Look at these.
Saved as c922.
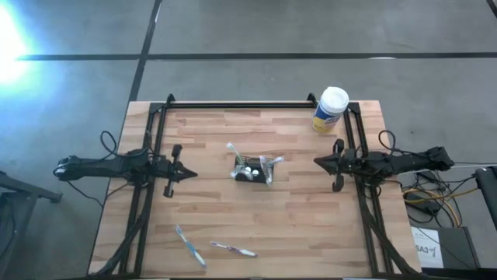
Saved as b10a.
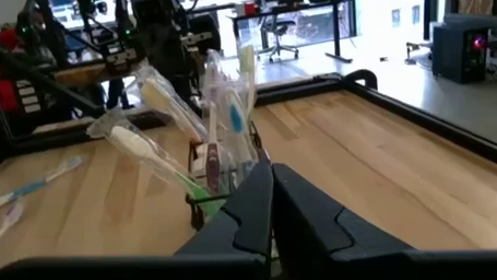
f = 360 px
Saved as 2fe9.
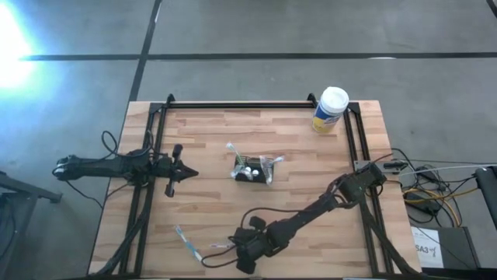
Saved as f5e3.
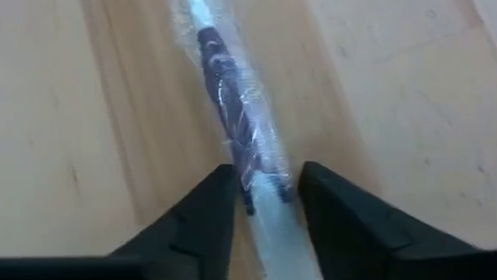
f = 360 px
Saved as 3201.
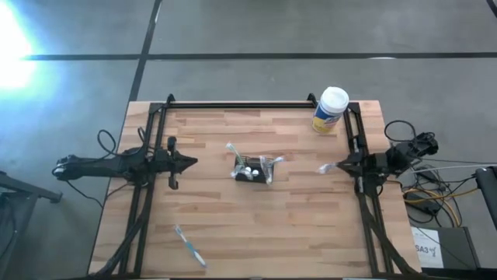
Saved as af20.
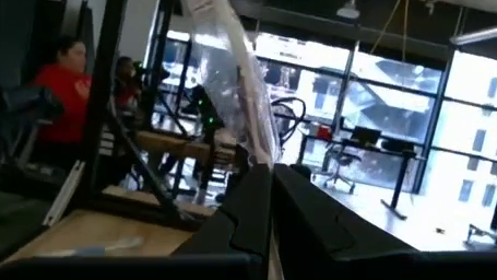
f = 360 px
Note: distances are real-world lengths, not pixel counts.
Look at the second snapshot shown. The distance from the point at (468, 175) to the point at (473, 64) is 10.2 ft.
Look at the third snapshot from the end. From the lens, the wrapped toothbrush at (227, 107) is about 0.3 ft away.
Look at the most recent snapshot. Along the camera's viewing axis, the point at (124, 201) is 2.8 ft out.
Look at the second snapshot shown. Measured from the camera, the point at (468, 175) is 1.4 ft away.
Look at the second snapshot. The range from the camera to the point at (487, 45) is 9.6 ft.
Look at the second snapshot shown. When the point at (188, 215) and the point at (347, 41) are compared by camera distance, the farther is the point at (347, 41).
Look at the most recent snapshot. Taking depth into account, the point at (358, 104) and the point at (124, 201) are 13.9 ft apart.
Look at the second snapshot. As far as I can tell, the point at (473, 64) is 9.8 ft from the camera.
